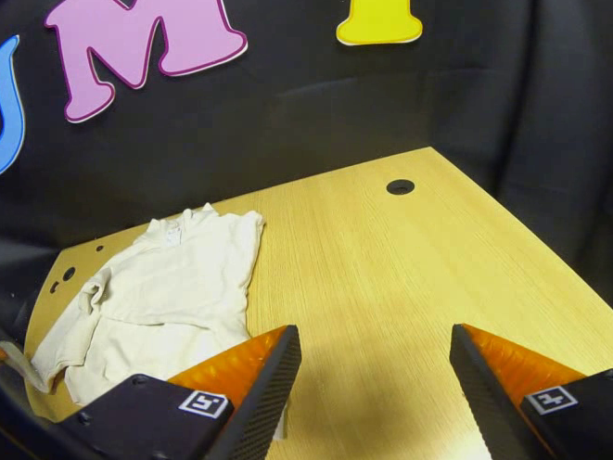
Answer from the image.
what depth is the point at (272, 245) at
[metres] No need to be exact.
0.51 m
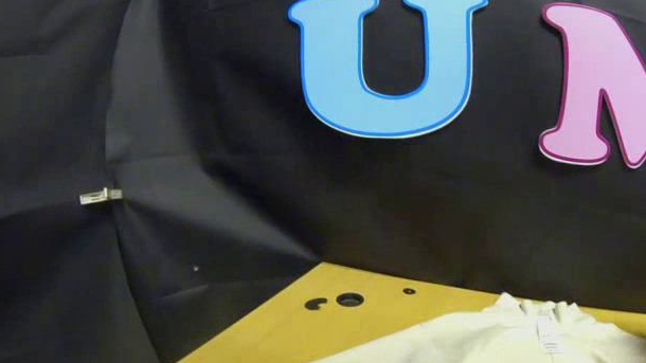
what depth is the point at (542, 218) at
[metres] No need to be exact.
0.47 m
